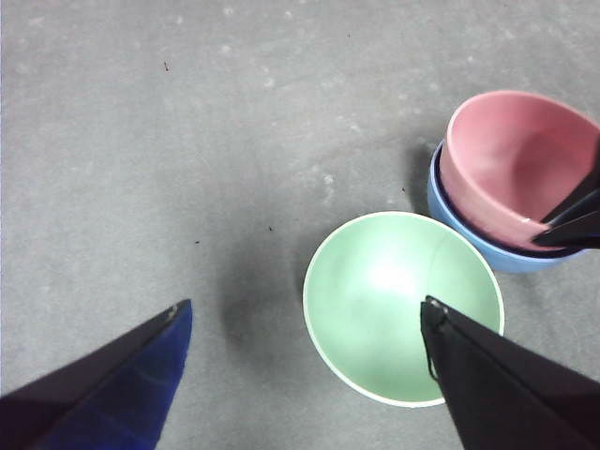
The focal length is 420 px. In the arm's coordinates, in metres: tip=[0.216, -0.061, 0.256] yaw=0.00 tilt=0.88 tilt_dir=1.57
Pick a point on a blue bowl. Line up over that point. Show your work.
Blue bowl: at (502, 258)
Going straight down, the gripper lands at: (309, 412)
Error right in the image ≈ 0.153 m
Error up in the image ≈ 0.102 m
Image right, in the arm's axes = (cos(yaw), sin(yaw)) = (cos(0.00), sin(0.00)) = (1.000, 0.000)
Image up, in the arm's axes = (-sin(yaw), cos(yaw)) = (0.000, 1.000)
Move = error right × image right + error up × image up = 0.153 × (1.000, 0.000) + 0.102 × (0.000, 1.000) = (0.153, 0.102) m
New position = tip + move = (0.216, -0.061) + (0.153, 0.102) = (0.369, 0.041) m
Length of the move = √(0.153² + 0.102²) = 0.184 m
Lined up before the move (within 0.02 m)? 0.184 ≥ 0.02, so no
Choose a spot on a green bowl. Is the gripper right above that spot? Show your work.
Green bowl: at (371, 272)
Going straight down, the gripper lands at: (309, 412)
Error right in the image ≈ 0.058 m
Error up in the image ≈ 0.114 m
Image right, in the arm's axes = (cos(yaw), sin(yaw)) = (cos(0.00), sin(0.00)) = (1.000, 0.000)
Image up, in the arm's axes = (-sin(yaw), cos(yaw)) = (0.000, 1.000)
Move = error right × image right + error up × image up = 0.058 × (1.000, 0.000) + 0.114 × (0.000, 1.000) = (0.058, 0.114) m
New position = tip + move = (0.216, -0.061) + (0.058, 0.114) = (0.274, 0.053) m
Length of the move = √(0.058² + 0.114²) = 0.128 m
Lined up (within 0.02 m)? 0.128 ≥ 0.02, so no
